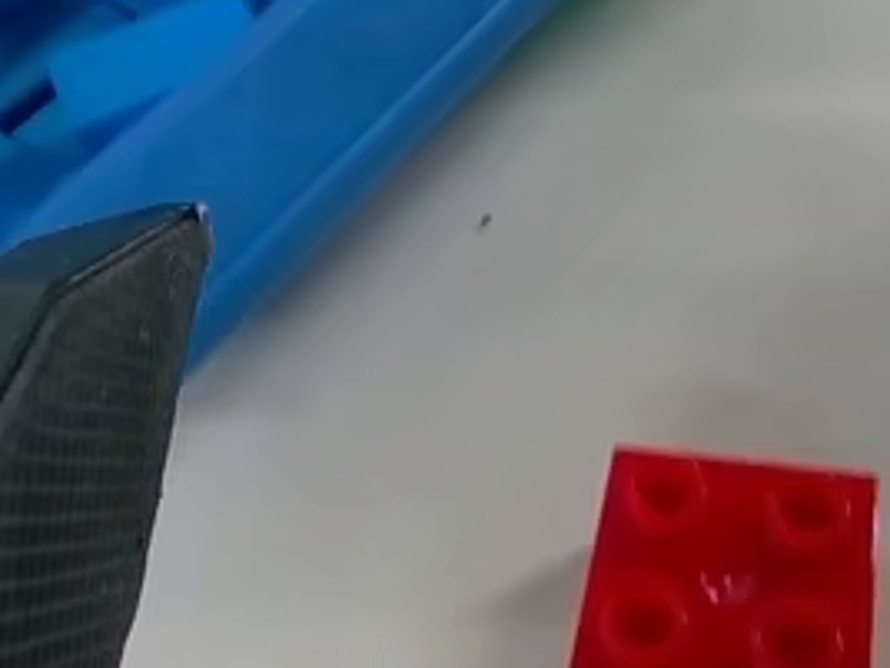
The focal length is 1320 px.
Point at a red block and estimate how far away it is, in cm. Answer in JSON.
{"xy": [722, 619], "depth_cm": 14.0}
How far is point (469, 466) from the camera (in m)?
0.182
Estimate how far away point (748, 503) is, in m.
0.149
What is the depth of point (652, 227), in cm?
21.0
